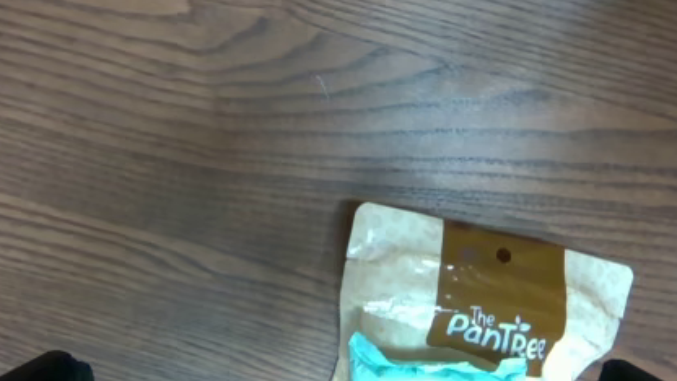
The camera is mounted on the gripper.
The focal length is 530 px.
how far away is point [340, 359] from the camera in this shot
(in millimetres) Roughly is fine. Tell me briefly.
Estimated at 285mm.
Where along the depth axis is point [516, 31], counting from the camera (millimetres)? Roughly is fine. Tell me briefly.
Roughly 262mm.
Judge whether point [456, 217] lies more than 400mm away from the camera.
no
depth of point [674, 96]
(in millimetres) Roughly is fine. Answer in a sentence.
Point [674, 96] sits about 266mm away.
